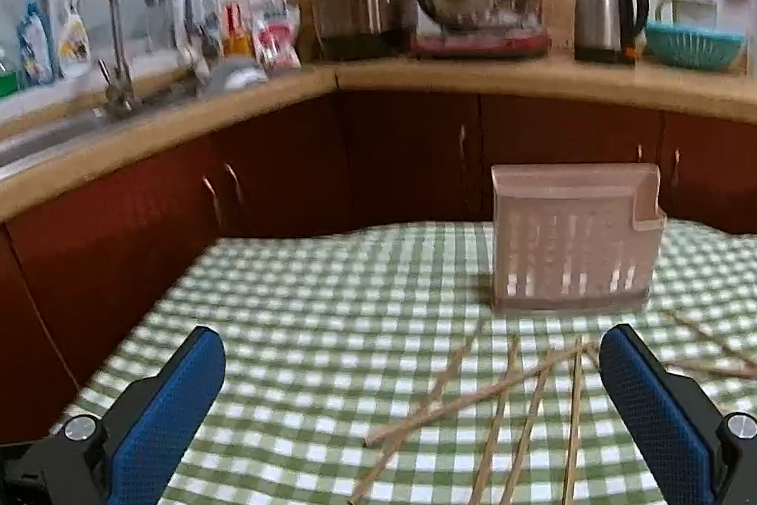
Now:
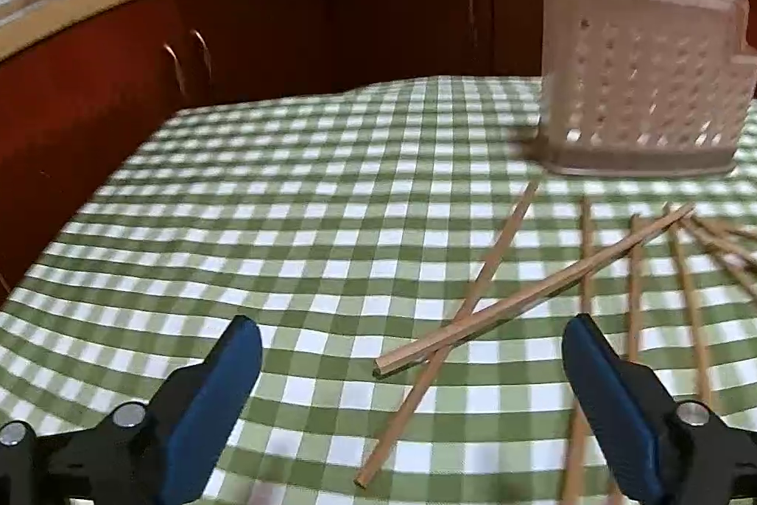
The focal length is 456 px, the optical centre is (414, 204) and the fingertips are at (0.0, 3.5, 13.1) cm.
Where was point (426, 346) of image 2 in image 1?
[395, 429]
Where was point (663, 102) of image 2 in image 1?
[580, 263]
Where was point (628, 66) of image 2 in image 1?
[549, 241]
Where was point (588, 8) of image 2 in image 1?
[519, 204]
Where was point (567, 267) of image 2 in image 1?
[492, 385]
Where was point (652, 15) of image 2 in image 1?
[566, 205]
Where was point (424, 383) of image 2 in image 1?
[391, 450]
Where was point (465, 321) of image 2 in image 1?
[420, 416]
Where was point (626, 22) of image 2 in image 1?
[546, 211]
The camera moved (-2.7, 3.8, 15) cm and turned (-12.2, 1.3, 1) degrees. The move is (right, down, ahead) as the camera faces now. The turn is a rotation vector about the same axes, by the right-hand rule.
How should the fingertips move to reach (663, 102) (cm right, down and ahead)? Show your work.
In image 1: (580, 263)
Lens distortion: too large to triangulate
Depth by eye: about 29.1 cm
Right of the camera: about 18.2 cm
Down from the camera: about -7.5 cm
From the fingertips = (right, down, depth) - fingertips = (18.2, -7.5, 29.1) - (0.0, 3.5, 13.1) = (18.2, -11.0, 16.0) cm
Between the fingers? no
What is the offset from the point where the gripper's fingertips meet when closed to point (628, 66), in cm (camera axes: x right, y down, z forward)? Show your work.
In image 1: (549, 241)
Lens distortion: too large to triangulate
Depth by eye: about 28.2 cm
Right of the camera: about 14.9 cm
Down from the camera: about -9.6 cm
From the fingertips = (right, down, depth) - fingertips = (14.9, -9.6, 28.2) - (0.0, 3.5, 13.1) = (14.9, -13.1, 15.1) cm
Between the fingers? no
